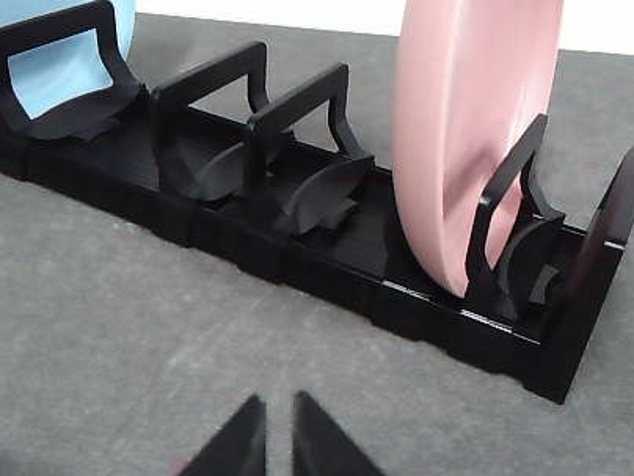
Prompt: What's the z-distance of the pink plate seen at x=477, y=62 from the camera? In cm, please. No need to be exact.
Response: About 36 cm.

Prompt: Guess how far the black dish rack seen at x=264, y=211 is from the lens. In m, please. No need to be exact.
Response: About 0.35 m.

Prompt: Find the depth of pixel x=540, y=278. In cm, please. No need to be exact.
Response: About 35 cm.

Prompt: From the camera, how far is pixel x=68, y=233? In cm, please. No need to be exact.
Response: About 36 cm.

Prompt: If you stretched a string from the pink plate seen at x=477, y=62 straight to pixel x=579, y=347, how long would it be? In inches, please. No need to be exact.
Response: About 6 in.

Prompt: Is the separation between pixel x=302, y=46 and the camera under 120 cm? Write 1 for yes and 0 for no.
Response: 1

